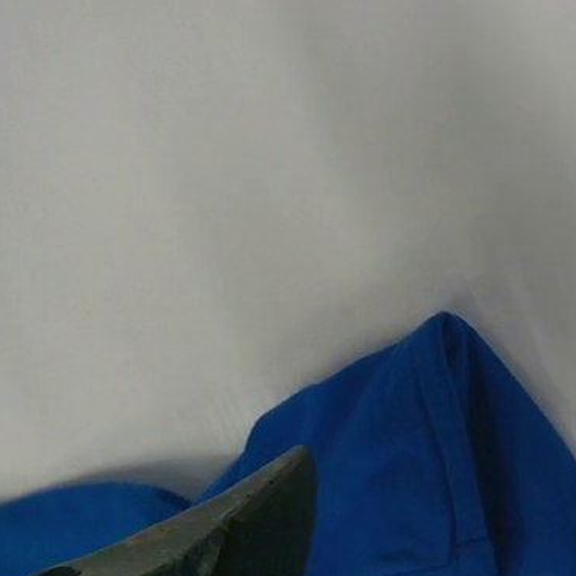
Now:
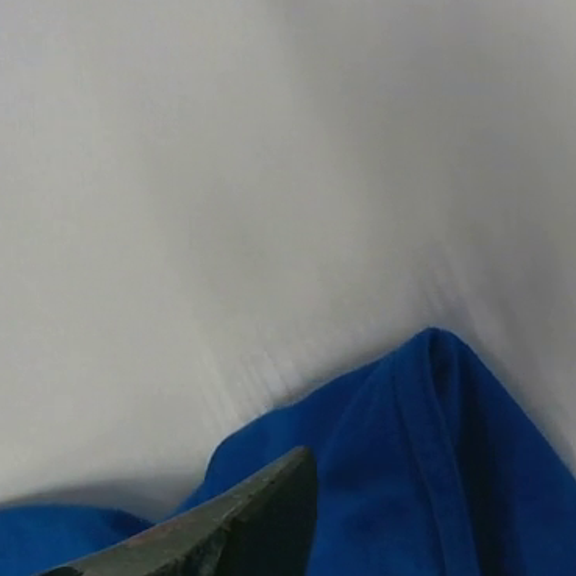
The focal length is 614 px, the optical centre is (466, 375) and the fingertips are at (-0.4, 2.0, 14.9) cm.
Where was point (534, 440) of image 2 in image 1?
[533, 413]
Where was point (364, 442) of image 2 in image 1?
[384, 410]
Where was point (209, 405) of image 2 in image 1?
[241, 388]
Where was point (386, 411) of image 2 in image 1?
[403, 382]
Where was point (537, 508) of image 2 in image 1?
[536, 469]
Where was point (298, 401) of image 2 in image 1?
[327, 380]
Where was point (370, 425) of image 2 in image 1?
[389, 395]
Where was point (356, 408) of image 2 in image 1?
[378, 383]
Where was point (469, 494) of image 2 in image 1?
[475, 458]
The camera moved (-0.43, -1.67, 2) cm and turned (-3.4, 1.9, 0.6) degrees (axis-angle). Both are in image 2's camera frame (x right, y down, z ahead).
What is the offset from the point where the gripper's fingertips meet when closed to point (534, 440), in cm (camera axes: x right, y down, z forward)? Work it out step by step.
In image 1: (533, 413)
Lens distortion: small
With the camera's turn undone = (533, 413) rotated by (3.4, -1.9, -0.6) degrees = (513, 376)
Disparity in y = 376 - 440 = -64 px
Pixels from centre = 376 - 375 = 1 px
Depth = (focal length · move down - pixels from centre · move ahead) / disparity = (614 · (-1.67) - 1 · 2) / (-64) = (-1025.38 - 2) / (-64) = -1027.38 / (-64) = 16.1 cm
Right of the camera = (x - centre x) · depth / focal length = (534 - 466) · 16.1 / 614 = 1.8 cm
Down from the camera = (y - centre y) · depth / focal length = (440 - 375) · 16.1 / 614 = 1.7 cm
Offset = (right, down, depth) - fingertips = (1.8, 1.7, 16.1) - (-0.4, 2.0, 14.9) = (2.2, -0.3, 1.2) cm
Is that point where the fingertips would close? maybe
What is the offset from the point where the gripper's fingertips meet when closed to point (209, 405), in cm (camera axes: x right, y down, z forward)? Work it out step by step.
In image 1: (241, 388)
Lens distortion: small
With the camera's turn undone = (241, 388) rotated by (3.4, -1.9, -0.6) degrees = (217, 354)
Disparity in y = 354 - 405 = -51 px
Pixels from centre = 354 - 375 = -21 px
Depth = (focal length · move down - pixels from centre · move ahead) / disparity = (614 · (-1.67) - (-21) · 2) / (-51) = (-1025.38 - (-42)) / (-51) = -983.38 / (-51) = 19.3 cm
Right of the camera = (x - centre x) · depth / focal length = (209 - 466) · 19.3 / 614 = -8.1 cm
Down from the camera = (y - centre y) · depth / focal length = (405 - 375) · 19.3 / 614 = 0.9 cm
Offset = (right, down, depth) - fingertips = (-8.1, 0.9, 19.3) - (-0.4, 2.0, 14.9) = (-7.7, -1.1, 4.4) cm
Is that point where the fingertips would close? no
